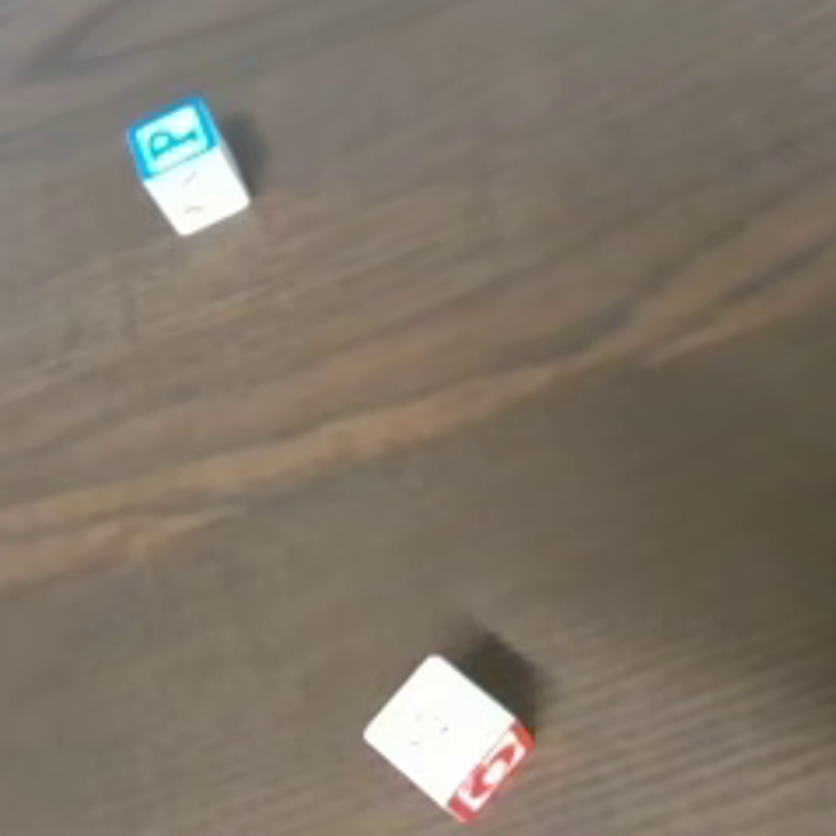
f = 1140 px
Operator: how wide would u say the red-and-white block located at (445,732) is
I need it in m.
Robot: Around 0.038 m, I'd say.
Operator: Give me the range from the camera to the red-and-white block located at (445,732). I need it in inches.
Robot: Somewhere near 11.8 in.
